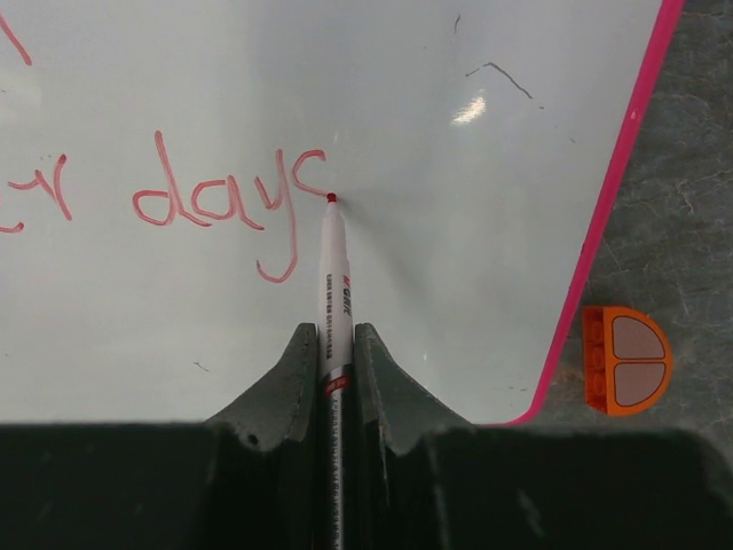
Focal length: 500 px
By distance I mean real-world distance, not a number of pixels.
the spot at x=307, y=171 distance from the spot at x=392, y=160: 30 millimetres
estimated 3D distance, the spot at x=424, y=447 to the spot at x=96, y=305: 224 millimetres
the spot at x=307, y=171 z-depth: 175 millimetres
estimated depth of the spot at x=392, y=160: 172 millimetres
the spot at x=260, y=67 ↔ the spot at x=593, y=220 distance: 132 millimetres
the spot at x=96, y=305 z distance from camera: 224 millimetres
